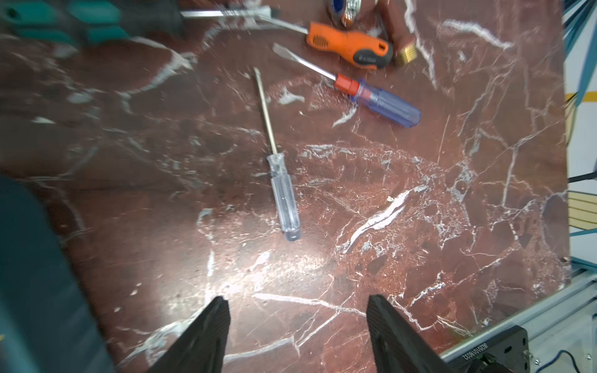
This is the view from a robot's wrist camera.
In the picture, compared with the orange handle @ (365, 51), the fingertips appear lower.
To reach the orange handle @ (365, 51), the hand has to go right.
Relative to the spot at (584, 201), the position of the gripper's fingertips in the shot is lower.
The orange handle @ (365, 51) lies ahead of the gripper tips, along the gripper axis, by 16.3 cm.
